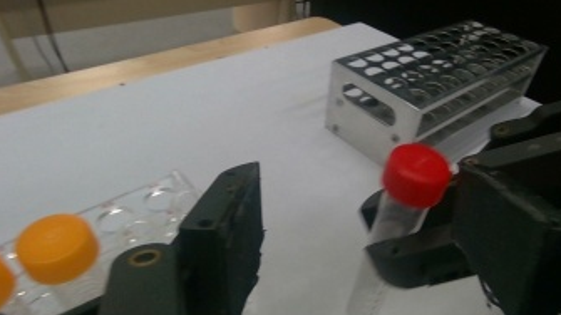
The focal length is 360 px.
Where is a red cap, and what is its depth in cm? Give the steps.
Location: (416, 173)
Opposite edges: (386, 162), (445, 188)
Span in the image = sqrt((445 - 386)^2 + (188 - 162)^2) = 64 px
Physical span ≈ 1.9 cm
Depth = focal length * physical span / span in the image = 360 * 1.9 / 64 = 10.7 cm
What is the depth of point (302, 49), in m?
0.516
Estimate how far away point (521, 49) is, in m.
0.399
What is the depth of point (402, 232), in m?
0.128
